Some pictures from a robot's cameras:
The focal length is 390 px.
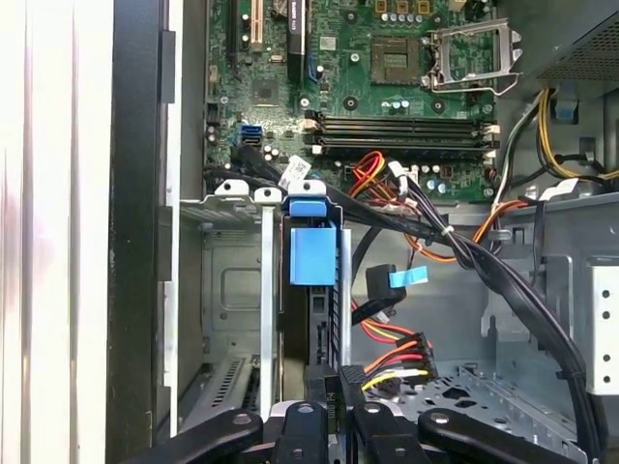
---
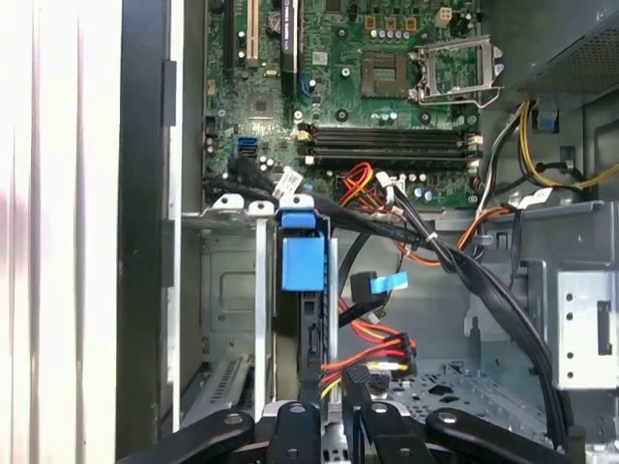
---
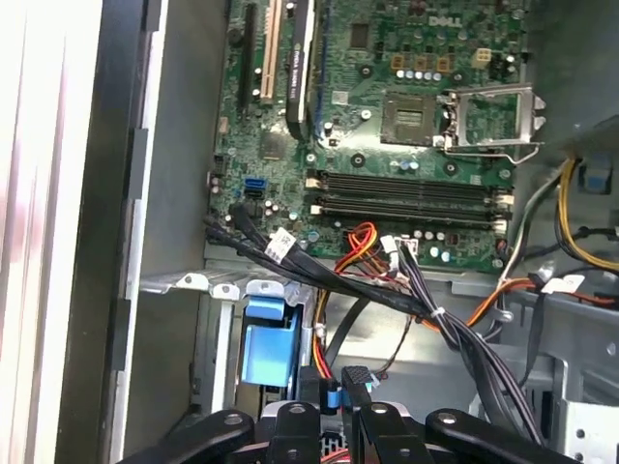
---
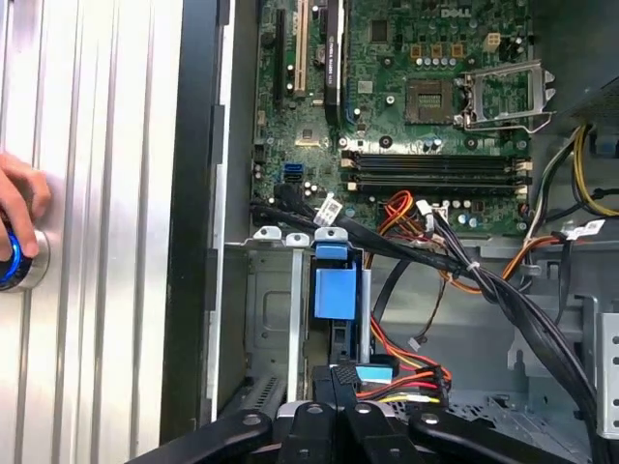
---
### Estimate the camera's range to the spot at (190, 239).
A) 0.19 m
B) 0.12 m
A

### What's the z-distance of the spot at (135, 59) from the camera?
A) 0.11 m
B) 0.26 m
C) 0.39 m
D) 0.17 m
C

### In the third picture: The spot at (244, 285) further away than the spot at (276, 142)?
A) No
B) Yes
A

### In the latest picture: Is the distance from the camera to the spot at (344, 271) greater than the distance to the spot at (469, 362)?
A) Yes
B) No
B

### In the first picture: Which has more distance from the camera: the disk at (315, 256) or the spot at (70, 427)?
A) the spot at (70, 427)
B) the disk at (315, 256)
A

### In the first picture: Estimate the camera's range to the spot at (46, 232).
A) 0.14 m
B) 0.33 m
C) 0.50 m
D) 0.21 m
B

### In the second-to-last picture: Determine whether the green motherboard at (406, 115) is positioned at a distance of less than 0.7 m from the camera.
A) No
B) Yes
B

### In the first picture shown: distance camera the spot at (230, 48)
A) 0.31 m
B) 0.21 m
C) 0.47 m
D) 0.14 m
A

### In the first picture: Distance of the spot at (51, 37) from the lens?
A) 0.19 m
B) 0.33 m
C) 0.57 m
B

